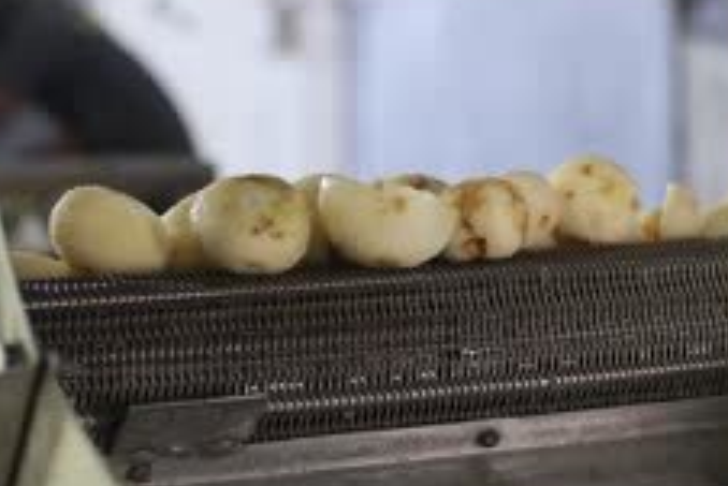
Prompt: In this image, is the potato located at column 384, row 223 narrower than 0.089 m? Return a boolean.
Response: true

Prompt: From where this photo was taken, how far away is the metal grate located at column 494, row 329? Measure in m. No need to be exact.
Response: 1.7 m

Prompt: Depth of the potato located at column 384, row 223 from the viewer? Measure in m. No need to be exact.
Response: 1.7 m

